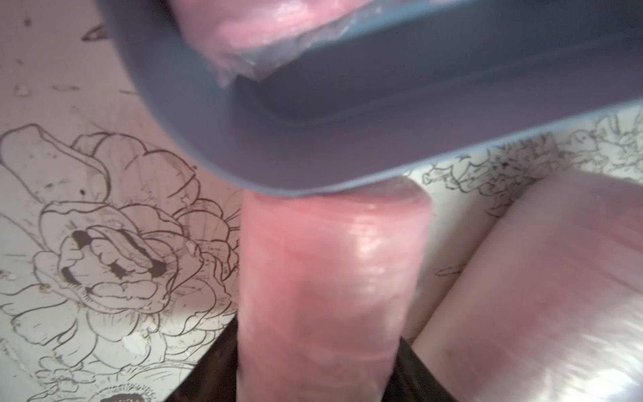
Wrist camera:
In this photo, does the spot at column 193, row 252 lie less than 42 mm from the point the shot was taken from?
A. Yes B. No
B.
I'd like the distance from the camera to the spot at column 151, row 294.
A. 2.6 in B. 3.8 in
B.
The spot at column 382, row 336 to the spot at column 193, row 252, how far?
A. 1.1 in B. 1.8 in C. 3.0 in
C.
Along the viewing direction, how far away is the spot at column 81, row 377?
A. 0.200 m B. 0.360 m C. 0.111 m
C.
